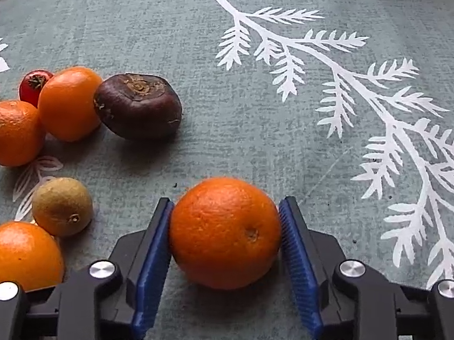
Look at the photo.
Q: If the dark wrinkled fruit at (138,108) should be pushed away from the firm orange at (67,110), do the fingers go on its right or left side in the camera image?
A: Left.
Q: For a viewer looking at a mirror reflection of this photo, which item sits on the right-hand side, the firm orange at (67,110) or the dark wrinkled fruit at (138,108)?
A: The firm orange.
